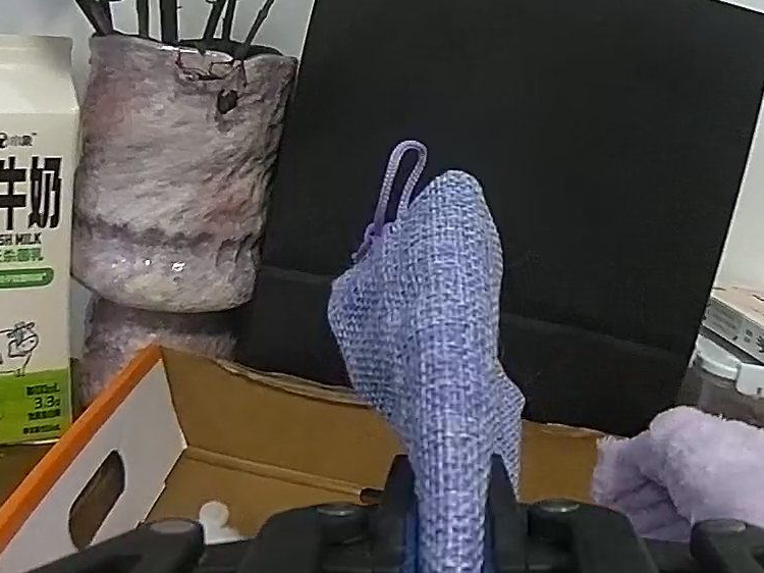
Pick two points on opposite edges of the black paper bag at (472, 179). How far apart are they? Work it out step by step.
Physical span ≈ 25.1 cm
Edges: (282, 134), (724, 240)
Span in the image = √((724 - 282)² + (240 - 134)²) = 455 px
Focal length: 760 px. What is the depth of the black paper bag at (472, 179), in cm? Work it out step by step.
Depth = focal length · physical span / span in the image = 760 · 25.1 / 455 = 41.9 cm
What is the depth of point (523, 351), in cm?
43.3
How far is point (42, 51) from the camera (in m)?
0.363
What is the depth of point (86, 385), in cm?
43.3
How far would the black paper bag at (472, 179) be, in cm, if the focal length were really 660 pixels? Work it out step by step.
Depth = focal length · physical span / span in the image = 660 · 25.1 / 455 = 36.4 cm
